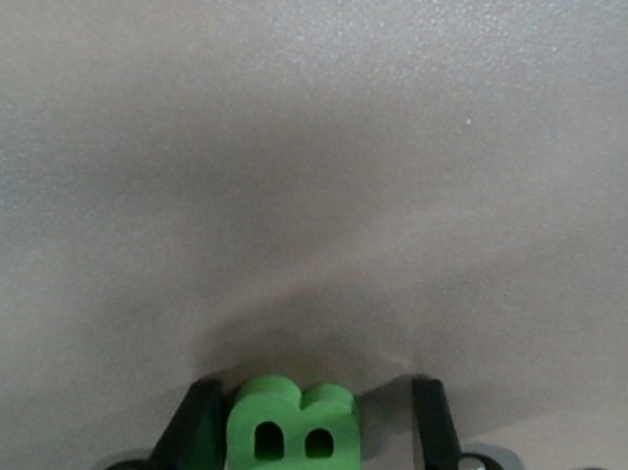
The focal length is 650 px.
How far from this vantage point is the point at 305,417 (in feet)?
0.495

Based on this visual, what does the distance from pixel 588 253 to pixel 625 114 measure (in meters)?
0.033

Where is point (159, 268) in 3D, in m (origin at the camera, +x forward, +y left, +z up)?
(0.153, 0.035, -0.007)

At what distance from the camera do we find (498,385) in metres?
0.158

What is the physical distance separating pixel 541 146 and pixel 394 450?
0.082m

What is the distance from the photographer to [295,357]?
157 mm

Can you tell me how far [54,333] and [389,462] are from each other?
0.086 metres

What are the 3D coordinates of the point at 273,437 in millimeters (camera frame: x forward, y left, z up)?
(159, 9, -48)

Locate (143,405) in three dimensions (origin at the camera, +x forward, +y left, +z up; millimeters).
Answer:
(161, 40, -40)

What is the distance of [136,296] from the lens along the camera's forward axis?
0.155m

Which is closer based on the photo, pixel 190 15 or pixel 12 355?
pixel 190 15

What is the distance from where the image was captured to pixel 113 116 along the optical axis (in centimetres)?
14.4

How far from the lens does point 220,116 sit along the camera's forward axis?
14.4cm

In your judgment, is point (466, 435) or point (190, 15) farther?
point (466, 435)

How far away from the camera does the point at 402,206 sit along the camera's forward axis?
148mm

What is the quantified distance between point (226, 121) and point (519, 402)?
0.319ft

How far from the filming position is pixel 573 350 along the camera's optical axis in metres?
0.155

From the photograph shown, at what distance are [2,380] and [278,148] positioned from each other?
3.37 inches

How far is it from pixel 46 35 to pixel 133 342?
7.2cm

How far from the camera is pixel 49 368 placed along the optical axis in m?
0.159
